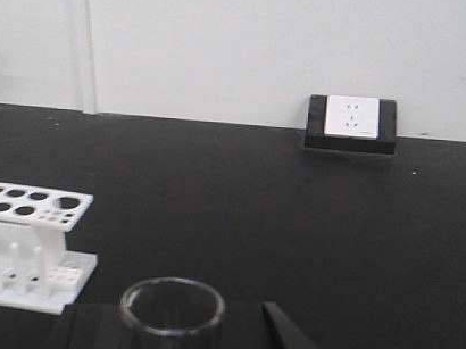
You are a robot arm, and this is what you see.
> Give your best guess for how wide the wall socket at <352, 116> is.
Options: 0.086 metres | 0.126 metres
0.086 metres
